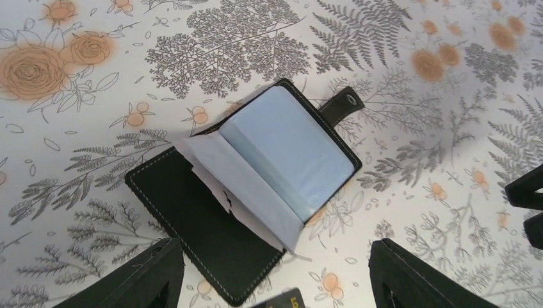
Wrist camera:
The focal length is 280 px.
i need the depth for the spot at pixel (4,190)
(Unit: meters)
0.173 meters
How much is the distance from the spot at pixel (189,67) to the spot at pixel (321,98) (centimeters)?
11.9 centimeters
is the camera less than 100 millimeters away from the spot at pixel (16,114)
no
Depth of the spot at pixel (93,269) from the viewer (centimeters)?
17.3 centimeters
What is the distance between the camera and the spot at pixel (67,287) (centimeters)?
16.7 centimeters
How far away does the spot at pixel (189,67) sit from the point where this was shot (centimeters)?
23.0 centimeters
